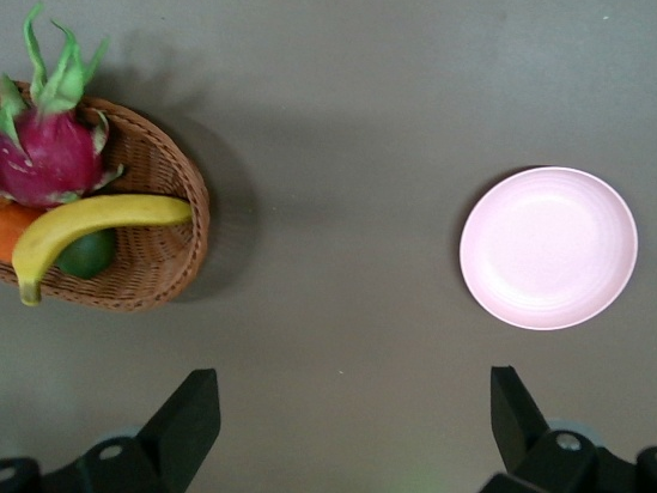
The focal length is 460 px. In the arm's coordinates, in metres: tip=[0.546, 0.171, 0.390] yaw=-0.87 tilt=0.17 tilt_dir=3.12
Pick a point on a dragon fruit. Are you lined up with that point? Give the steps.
Dragon fruit: pixel (52, 164)
Going straight down, the gripper lands at: (410, 177)
Gap right in the picture ≈ -0.347 m
Gap up in the picture ≈ 0.034 m
Picture right, in the arm's axes = (cos(yaw), sin(yaw)) = (cos(-0.87), sin(-0.87)) = (0.645, -0.764)
Picture up, in the arm's axes = (-sin(yaw), cos(yaw)) = (0.764, 0.645)
Move = gap right * picture right + gap up * picture up = -0.347 * (0.645, -0.764) + 0.034 * (0.764, 0.645) = (-0.198, 0.287) m
Goal = tip + move = (0.546, 0.171) + (-0.198, 0.287) = (0.348, 0.458) m
Length of the move = sqrt((-0.198)^2 + 0.287^2) = 0.349 m
Lined up (within 0.02 m)? 0.349 >= 0.02, so no
